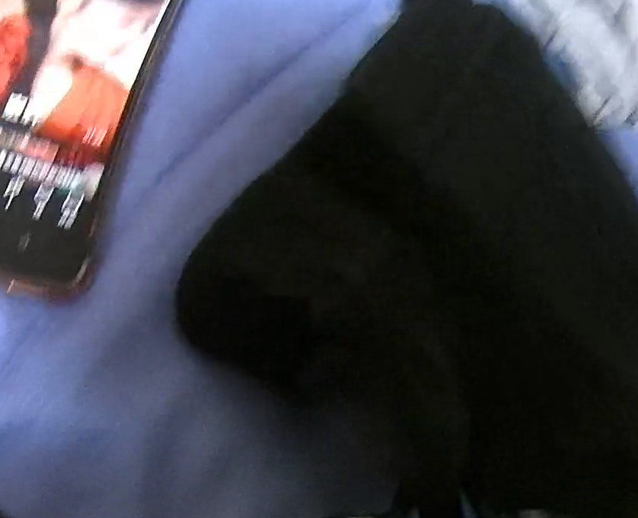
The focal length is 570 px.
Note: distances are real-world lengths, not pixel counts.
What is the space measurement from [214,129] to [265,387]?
0.323ft

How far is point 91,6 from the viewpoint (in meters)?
0.187

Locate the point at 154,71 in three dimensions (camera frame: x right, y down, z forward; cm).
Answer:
(-6.5, -7.3, 20.4)

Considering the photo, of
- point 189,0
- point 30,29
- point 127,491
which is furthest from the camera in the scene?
point 189,0

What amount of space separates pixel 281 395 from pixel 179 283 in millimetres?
50

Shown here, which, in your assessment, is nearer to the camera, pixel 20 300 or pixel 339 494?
pixel 20 300

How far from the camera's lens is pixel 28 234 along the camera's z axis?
0.153 meters

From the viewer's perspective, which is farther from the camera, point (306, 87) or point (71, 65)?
point (306, 87)

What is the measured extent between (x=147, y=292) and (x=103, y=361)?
0.088ft

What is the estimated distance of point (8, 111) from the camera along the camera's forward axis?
0.159m

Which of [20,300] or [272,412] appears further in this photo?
[272,412]

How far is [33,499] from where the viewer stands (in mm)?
136

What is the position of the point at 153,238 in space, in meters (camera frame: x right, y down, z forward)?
(-0.055, -0.008, 0.184)

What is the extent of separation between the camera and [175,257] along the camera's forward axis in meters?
0.186

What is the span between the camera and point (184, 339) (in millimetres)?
178

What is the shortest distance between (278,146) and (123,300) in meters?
0.090

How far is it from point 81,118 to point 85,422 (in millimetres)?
96

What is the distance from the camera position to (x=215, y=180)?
205 millimetres

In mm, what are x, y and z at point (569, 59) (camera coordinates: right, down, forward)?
(189, -168, 407)

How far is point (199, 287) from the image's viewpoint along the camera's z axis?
0.576ft

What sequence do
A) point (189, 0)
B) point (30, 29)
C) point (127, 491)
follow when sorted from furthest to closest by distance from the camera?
point (189, 0)
point (30, 29)
point (127, 491)

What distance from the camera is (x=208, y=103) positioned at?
21.5 centimetres

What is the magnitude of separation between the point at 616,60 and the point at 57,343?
1.414 ft
